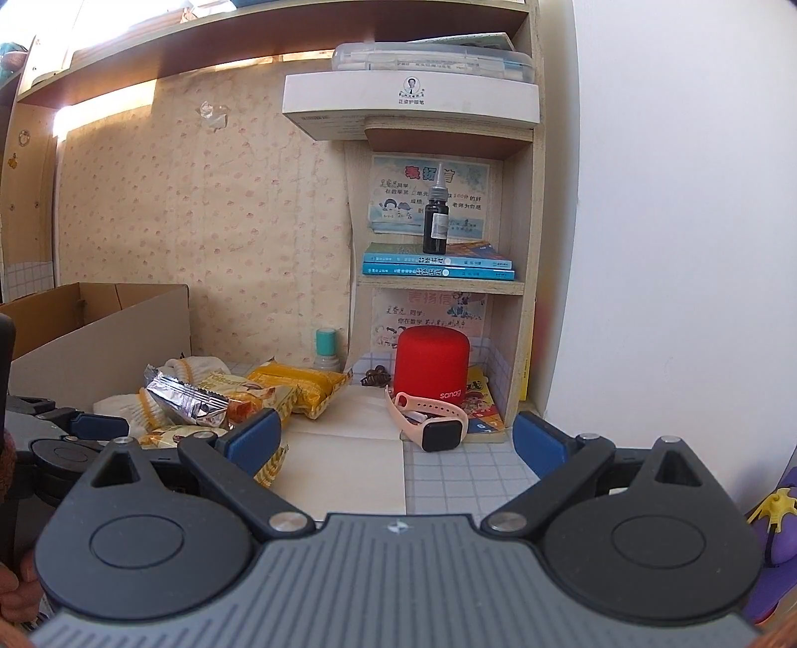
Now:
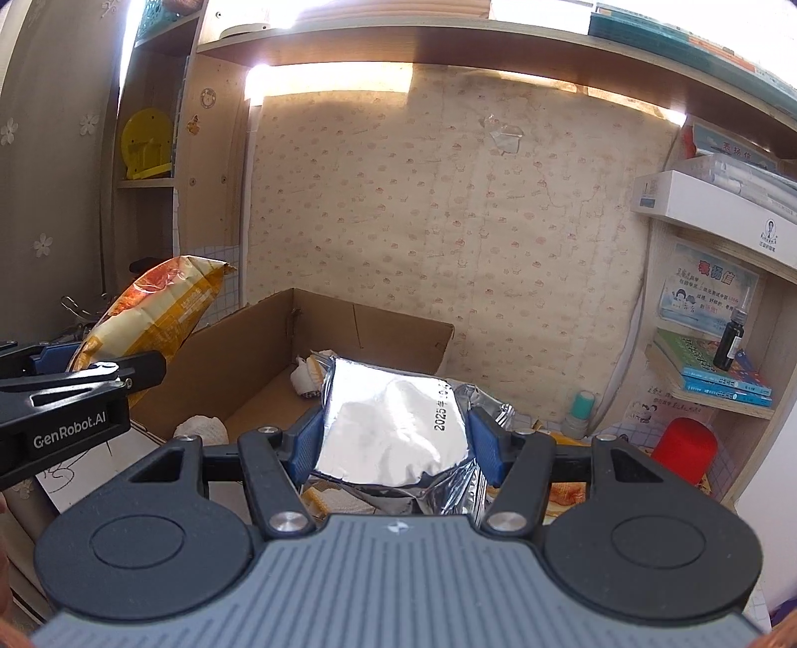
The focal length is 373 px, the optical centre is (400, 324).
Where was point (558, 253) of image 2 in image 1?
[266, 200]
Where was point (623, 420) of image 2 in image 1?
[372, 349]
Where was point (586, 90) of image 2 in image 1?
[281, 58]
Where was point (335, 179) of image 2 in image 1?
[108, 187]
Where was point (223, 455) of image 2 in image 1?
on the gripper
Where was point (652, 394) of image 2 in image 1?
[394, 314]
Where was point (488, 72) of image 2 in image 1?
[206, 69]
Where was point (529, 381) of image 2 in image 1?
[272, 329]
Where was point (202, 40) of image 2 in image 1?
[21, 91]
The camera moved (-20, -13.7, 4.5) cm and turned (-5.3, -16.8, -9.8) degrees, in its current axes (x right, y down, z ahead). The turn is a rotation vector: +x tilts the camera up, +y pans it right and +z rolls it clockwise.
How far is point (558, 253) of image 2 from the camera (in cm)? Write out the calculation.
Match in image 1: (266, 200)
Lens distortion: too large to triangulate
Depth ≈ 41.7 cm
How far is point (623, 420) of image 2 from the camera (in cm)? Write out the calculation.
Match in image 1: (372, 349)
Lens distortion: too large to triangulate
Depth ≈ 43.0 cm
